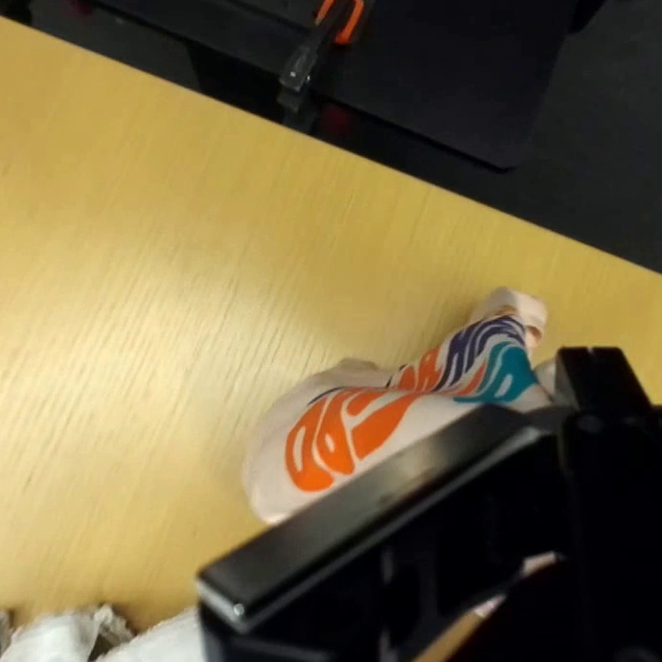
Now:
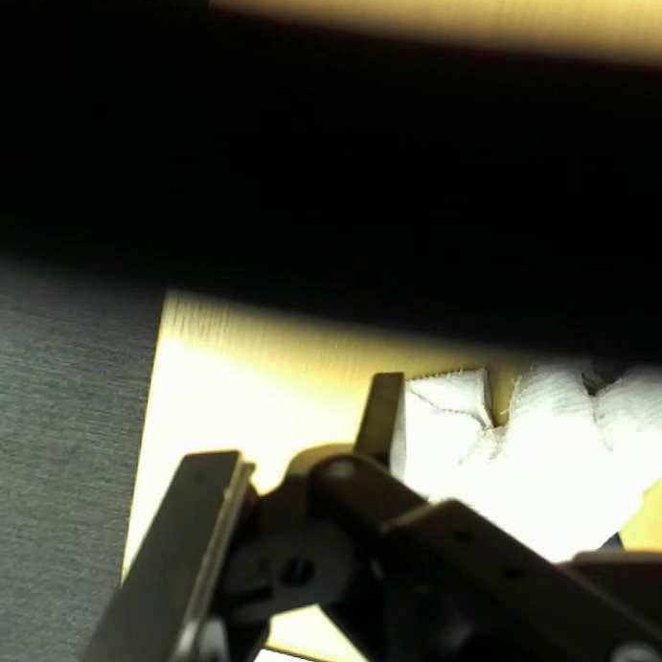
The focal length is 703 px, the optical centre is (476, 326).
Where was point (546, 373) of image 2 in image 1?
[60, 622]
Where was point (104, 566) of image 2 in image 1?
out of view
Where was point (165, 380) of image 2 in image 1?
out of view
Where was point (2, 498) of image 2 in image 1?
out of view
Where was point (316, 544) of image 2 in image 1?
on the gripper
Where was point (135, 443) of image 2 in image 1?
out of view
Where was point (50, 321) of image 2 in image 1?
out of view
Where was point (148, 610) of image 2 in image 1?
on the gripper
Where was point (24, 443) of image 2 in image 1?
out of view
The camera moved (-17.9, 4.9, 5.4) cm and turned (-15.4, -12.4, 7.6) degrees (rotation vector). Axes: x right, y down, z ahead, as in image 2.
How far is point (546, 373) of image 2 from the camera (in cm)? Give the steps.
Same point in image 1: (60, 622)
Lens distortion: small
With the camera's turn undone = (60, 622) rotated by (15.4, 12.4, -7.6) degrees = (290, 436)
Disparity in x = 290 - 546 = -256 px
Pixels from centre = 290 - 476 = -186 px
Depth = (focal length * move right - pixels from centre * move ahead) / disparity = (703 * (-17.9) - (-186) * 5.4) / (-256) = (-12583.7 - (-1004.4)) / (-256) = -11579.3 / (-256) = 45.2 cm
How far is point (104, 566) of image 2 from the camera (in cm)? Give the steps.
Same point in image 1: out of view, so can't triangulate
Depth by eye ≈ 134.2 cm
